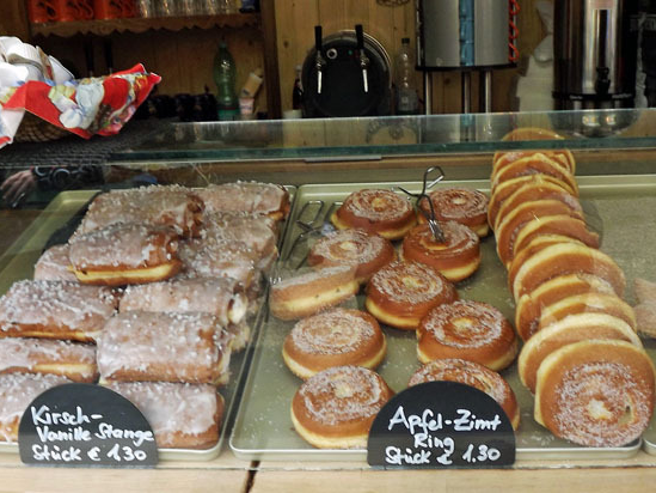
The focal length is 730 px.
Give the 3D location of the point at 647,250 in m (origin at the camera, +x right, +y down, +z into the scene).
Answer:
(0.42, 0.01, 0.96)

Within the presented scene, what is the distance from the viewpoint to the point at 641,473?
75 cm

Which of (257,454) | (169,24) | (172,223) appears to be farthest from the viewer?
(169,24)

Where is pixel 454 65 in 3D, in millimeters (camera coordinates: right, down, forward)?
(441, -631, 2542)

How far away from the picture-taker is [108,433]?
0.81 m

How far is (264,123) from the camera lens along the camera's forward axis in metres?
1.03

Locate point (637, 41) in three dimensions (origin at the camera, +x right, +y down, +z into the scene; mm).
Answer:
(991, -656, 2342)

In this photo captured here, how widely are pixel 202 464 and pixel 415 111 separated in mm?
2409

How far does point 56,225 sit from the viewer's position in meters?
1.11

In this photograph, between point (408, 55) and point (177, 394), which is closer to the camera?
point (177, 394)

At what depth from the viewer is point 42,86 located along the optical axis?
839mm

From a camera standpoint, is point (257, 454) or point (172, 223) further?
point (172, 223)

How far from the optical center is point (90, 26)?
9.42 feet

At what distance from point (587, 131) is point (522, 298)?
221mm

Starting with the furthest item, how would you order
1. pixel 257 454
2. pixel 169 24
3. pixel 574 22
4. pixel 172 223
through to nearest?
pixel 169 24
pixel 574 22
pixel 172 223
pixel 257 454

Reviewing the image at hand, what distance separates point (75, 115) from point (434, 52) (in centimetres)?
190

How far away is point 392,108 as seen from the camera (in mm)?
3043

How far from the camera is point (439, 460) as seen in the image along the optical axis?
0.79m

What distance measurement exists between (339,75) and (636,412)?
7.00 feet

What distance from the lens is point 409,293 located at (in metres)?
0.98

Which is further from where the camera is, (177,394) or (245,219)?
(245,219)

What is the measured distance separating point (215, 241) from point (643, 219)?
1.92 ft

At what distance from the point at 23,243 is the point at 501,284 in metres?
0.71
